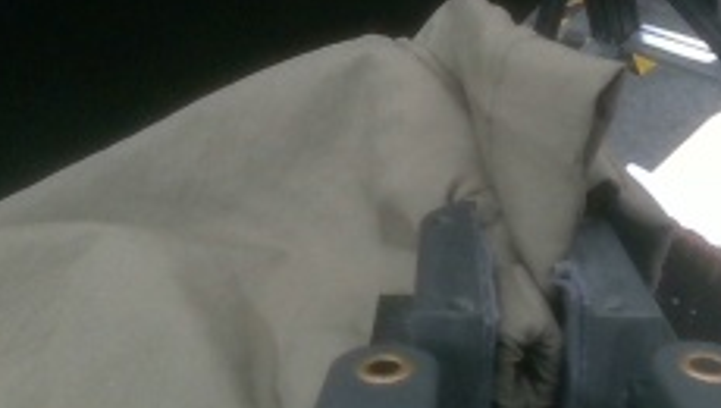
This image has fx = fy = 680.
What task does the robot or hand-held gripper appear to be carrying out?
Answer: Gripping and handling fabric
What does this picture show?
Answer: A dark gripper with two jaws pinches a fold of greyish-beige fabric that spreads out to the left, with a black area behind it and a bright white patch at the right.
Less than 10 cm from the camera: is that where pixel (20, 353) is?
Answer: Nope
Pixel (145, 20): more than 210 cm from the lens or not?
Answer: Nope
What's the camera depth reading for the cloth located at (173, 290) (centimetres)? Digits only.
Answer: 17.0
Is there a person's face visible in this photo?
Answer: No, there isn't.
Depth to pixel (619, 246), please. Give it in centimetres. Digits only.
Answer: 8.7
